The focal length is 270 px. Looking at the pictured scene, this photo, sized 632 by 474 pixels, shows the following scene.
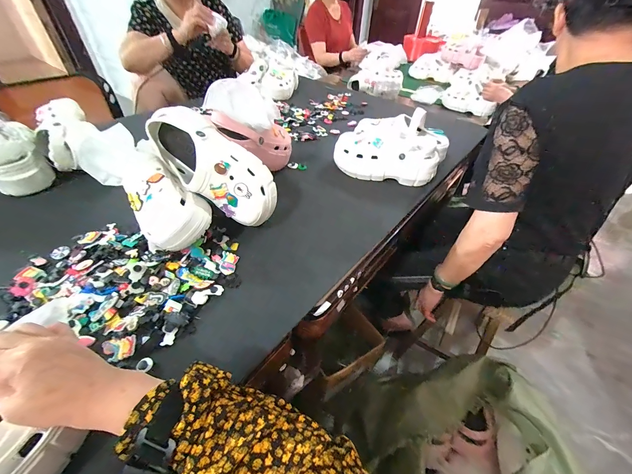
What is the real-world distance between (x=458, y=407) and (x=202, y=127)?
2.947ft

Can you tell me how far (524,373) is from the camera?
117.2cm

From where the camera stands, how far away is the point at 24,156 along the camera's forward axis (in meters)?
0.604

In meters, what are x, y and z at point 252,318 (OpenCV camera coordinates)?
(-0.104, 0.134, 0.451)

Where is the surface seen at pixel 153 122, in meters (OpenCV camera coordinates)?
(-0.274, -0.193, 0.464)

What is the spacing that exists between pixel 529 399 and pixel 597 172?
1.787 feet

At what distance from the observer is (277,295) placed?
1.622ft

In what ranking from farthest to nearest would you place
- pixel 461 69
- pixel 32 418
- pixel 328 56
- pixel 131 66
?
1. pixel 328 56
2. pixel 461 69
3. pixel 131 66
4. pixel 32 418

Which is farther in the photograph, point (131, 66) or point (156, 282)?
point (131, 66)

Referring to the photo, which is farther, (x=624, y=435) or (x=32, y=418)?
(x=624, y=435)

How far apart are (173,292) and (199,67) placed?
1.198 metres

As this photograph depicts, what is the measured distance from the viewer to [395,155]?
65.2cm

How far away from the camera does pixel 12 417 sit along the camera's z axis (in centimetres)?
23.3

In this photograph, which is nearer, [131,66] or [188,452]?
[188,452]

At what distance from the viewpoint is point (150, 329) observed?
15.29 inches

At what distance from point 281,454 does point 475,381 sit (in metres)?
0.698

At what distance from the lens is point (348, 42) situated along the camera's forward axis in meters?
2.077

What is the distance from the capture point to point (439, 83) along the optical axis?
1.727 metres

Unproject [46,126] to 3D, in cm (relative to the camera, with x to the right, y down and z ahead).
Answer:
(-62.1, -25.5, 63.4)

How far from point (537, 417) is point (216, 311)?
0.751 m

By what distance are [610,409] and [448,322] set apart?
27.83 inches

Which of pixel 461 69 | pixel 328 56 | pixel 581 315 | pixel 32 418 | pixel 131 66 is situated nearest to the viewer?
pixel 32 418

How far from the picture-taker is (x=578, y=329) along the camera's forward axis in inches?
49.55
